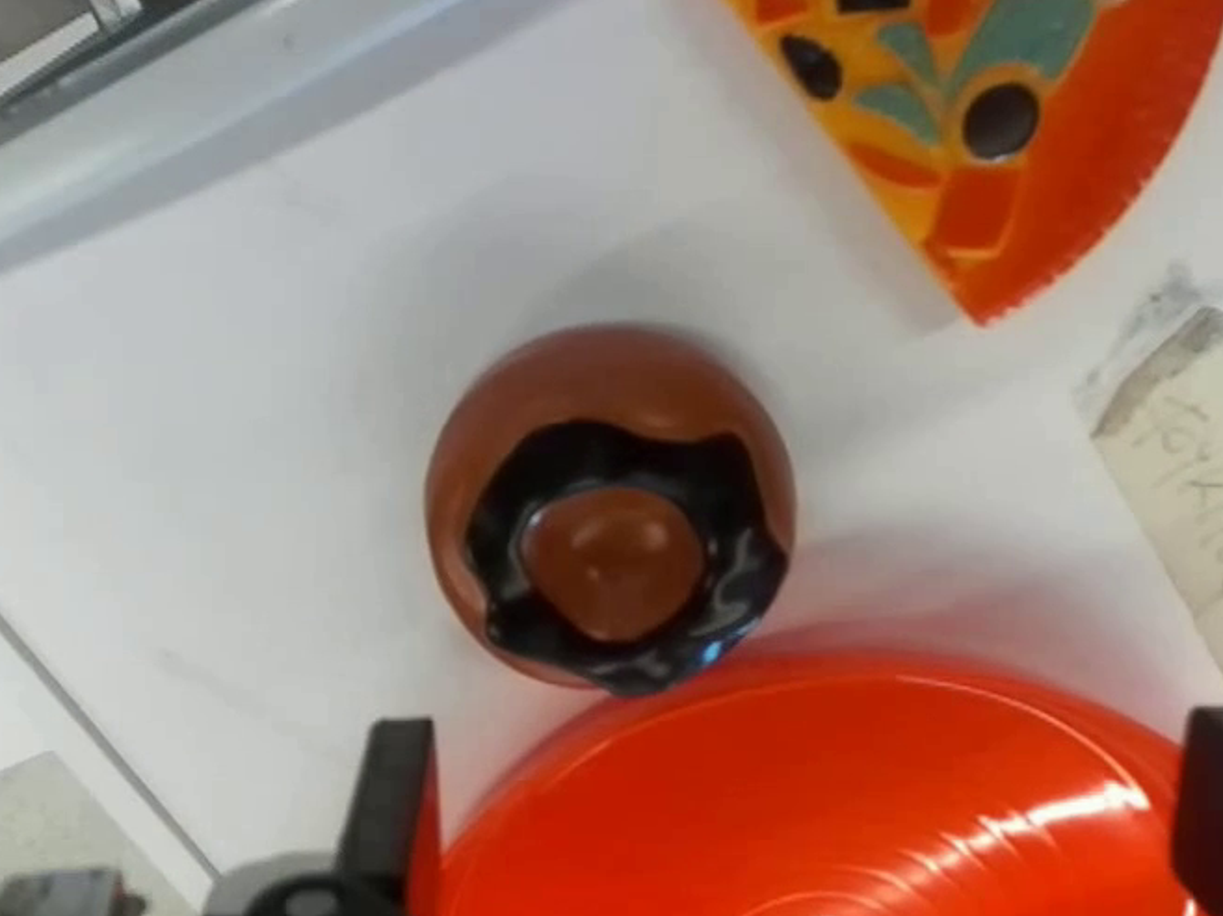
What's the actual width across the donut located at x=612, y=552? Somewhere near 2.3 in.
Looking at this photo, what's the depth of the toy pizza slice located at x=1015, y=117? Roughly 7.3 in.
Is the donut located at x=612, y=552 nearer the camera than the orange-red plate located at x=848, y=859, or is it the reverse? Looks like the donut.
